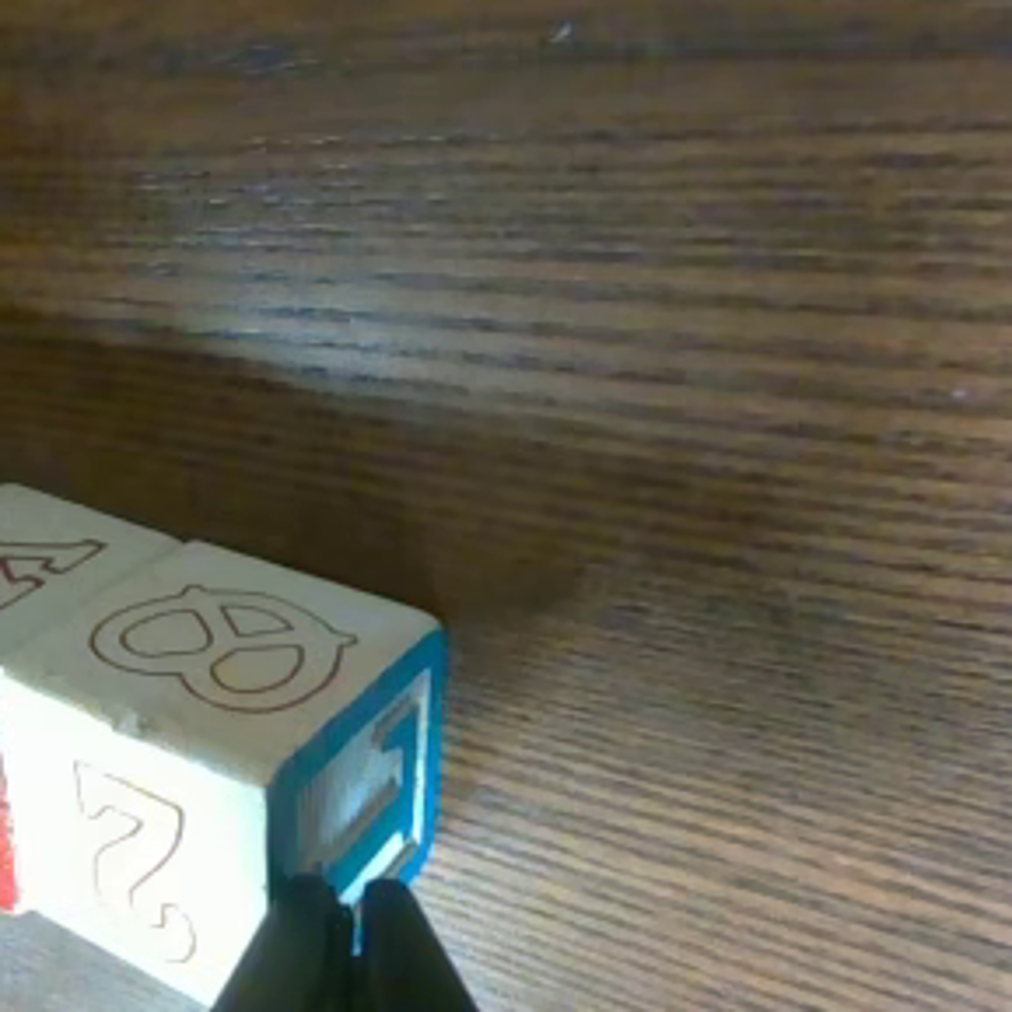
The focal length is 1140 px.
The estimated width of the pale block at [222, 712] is 0.046 m.
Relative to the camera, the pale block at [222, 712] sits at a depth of 0.095 m.
